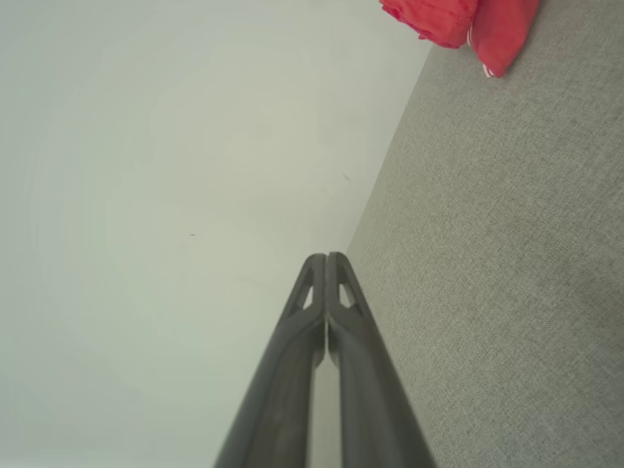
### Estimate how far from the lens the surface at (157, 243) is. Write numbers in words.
Sixty-nine centimetres

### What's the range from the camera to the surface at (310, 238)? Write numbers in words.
Sixty-eight centimetres

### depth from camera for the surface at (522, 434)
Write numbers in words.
Sixteen centimetres

